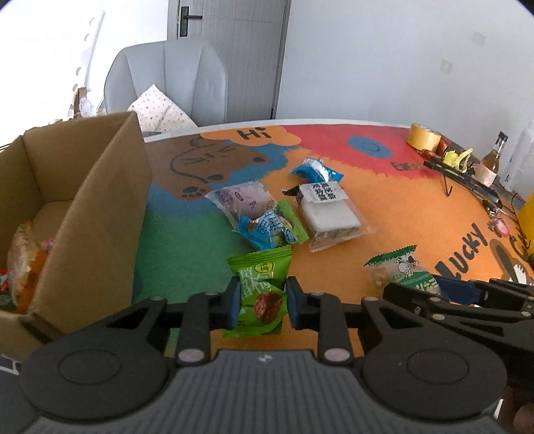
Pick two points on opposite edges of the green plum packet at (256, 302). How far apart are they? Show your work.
Physical size ≈ 5.3 cm
Edge pixels: (255, 336), (260, 251)
Apparent size = √((260 - 255)² + (336 - 251)²) = 85 px
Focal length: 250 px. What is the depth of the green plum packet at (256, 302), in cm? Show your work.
Distance from the camera = focal length · physical size / apparent size = 250 · 5.3 / 85 = 15.6 cm
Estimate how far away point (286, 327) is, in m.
0.170
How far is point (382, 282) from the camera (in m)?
0.177
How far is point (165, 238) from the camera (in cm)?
22.2
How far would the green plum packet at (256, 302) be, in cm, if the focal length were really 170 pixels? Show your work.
Distance from the camera = focal length · physical size / apparent size = 170 · 5.3 / 85 = 10.6 cm
